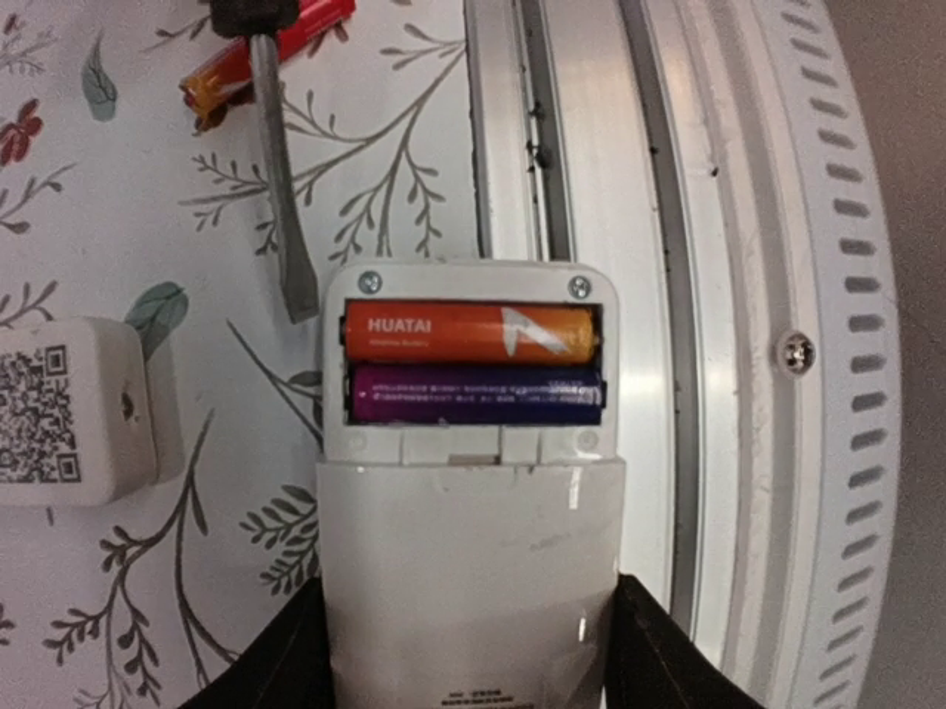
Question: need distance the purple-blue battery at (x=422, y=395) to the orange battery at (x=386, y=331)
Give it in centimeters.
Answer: Approximately 1.2 cm.

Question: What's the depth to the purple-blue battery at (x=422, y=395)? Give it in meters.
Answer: Approximately 0.084 m.

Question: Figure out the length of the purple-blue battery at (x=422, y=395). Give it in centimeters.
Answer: Approximately 4.3 cm.

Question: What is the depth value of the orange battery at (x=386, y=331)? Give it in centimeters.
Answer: Approximately 8.3 cm.

